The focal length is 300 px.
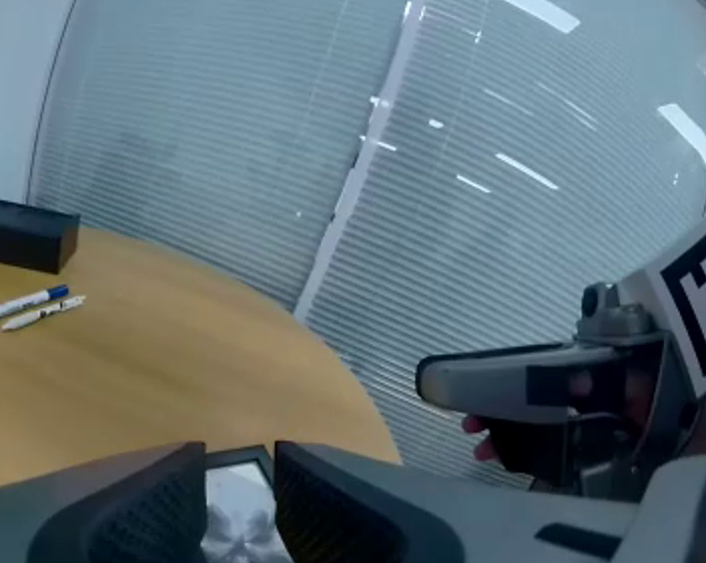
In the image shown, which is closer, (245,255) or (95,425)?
(95,425)

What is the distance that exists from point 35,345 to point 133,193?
66.6cm

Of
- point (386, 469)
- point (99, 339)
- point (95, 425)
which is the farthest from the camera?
point (99, 339)

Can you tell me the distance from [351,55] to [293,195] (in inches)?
15.11

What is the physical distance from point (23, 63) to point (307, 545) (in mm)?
1374

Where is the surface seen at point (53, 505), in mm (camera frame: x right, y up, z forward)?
(-55, -47, 31)

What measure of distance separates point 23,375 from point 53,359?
0.137ft

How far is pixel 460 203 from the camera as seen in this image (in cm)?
77.1

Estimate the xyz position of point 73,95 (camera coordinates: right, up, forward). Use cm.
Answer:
(-82.5, 63.9, 60.6)

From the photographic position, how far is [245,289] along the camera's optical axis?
695 millimetres

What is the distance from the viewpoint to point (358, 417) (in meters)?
0.429

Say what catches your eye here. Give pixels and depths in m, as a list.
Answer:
- black box [5,231]: 0.257 m

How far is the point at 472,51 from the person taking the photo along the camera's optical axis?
687mm

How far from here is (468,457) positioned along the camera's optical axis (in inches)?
37.19

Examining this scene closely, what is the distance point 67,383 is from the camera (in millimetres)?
200

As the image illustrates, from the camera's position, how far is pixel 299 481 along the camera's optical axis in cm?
8.3

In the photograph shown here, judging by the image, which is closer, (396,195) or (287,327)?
(287,327)

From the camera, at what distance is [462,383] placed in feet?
0.523
